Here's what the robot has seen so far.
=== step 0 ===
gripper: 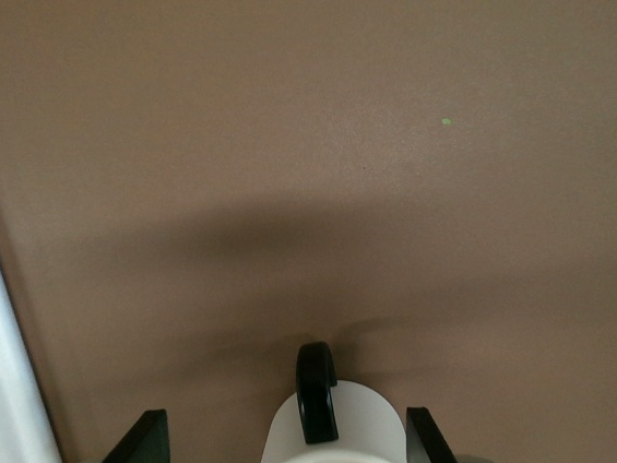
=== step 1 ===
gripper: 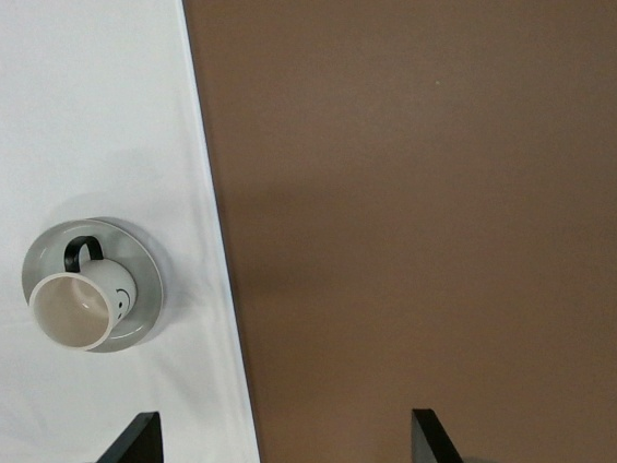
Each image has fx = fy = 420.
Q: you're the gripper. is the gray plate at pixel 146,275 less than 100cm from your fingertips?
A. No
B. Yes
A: B
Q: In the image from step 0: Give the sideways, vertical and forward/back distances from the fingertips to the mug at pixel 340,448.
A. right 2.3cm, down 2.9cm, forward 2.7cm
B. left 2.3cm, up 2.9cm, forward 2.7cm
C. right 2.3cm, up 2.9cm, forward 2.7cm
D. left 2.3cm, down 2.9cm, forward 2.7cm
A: A
